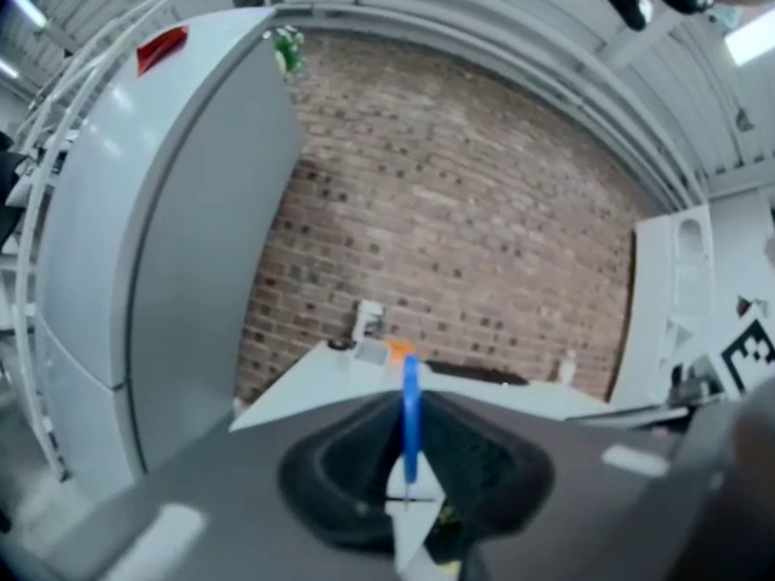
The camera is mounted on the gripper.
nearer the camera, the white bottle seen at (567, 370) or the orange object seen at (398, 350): the orange object
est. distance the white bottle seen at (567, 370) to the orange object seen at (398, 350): 85.4cm
